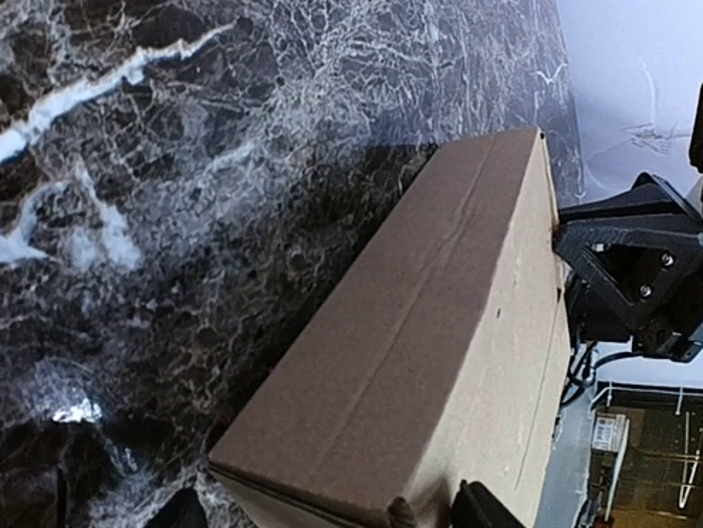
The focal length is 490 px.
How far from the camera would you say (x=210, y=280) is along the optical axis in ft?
0.401

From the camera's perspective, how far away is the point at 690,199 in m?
0.238

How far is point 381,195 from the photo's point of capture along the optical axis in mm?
186

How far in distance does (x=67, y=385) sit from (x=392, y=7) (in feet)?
0.628

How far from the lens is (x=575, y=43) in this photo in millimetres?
594

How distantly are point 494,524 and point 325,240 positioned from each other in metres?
0.106

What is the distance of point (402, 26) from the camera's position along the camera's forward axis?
20.1 cm

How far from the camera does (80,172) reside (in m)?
0.092

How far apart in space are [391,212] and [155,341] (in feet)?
0.364

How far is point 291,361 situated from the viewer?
0.120m

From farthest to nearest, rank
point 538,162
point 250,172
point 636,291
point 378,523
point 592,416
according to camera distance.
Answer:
point 592,416 → point 636,291 → point 538,162 → point 250,172 → point 378,523

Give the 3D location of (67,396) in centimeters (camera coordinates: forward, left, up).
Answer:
(9.0, 6.1, -2.9)

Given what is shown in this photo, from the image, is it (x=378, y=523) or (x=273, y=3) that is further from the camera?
(x=273, y=3)

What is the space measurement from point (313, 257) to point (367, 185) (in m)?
0.040

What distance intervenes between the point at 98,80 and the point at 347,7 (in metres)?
0.108

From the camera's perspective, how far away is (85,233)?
0.094 m

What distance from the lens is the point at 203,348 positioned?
0.121 m

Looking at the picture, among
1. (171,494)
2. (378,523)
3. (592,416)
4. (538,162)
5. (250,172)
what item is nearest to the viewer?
(378,523)

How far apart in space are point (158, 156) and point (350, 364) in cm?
6.7

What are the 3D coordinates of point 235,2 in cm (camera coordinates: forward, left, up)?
(12.4, 3.3, 7.6)

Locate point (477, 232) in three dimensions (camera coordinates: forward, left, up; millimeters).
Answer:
(145, -38, 10)

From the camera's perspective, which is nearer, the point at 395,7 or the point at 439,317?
the point at 439,317

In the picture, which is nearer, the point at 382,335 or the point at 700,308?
the point at 382,335
